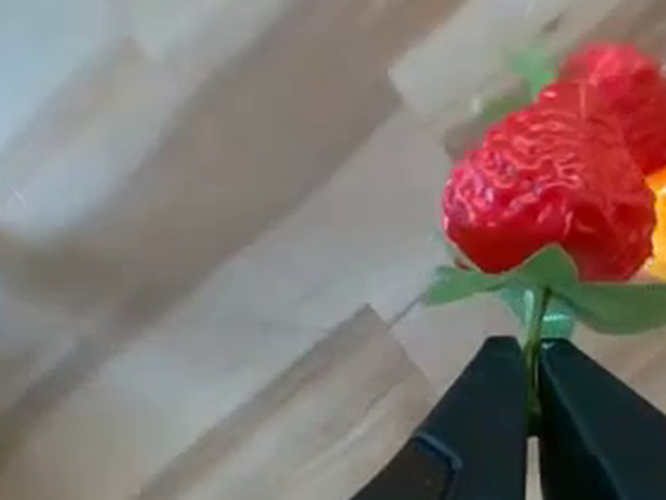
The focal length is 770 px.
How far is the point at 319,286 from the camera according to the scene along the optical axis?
8.02 inches

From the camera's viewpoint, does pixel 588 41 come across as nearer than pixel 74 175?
Yes

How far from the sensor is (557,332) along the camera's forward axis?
105mm

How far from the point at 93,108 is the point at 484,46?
0.109 meters

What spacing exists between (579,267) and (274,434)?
4.84 inches

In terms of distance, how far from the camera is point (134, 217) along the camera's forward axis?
22.0 cm

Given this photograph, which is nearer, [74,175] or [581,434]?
[581,434]

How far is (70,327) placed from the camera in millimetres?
225

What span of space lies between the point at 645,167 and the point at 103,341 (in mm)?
150

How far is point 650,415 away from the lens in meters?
0.074

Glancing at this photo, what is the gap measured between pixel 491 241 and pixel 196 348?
0.409 feet

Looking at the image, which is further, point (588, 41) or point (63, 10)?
point (63, 10)

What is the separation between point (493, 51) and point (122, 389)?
0.134 m

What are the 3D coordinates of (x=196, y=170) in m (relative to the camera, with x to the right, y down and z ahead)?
(-0.036, -0.021, 0.215)

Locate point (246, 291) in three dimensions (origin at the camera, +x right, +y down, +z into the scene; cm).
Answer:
(-2.2, 1.1, 21.0)

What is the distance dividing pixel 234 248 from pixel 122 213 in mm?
34

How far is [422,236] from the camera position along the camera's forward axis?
196mm

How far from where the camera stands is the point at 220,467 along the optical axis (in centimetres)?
21.2

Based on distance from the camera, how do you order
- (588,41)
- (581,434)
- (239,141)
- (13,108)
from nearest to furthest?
(581,434) < (588,41) < (239,141) < (13,108)

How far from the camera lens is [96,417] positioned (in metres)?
0.222

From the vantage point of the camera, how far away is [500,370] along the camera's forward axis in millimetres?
88

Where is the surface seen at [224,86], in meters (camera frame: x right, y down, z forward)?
(-0.028, -0.044, 0.213)

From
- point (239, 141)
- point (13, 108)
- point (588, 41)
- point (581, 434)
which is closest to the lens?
point (581, 434)
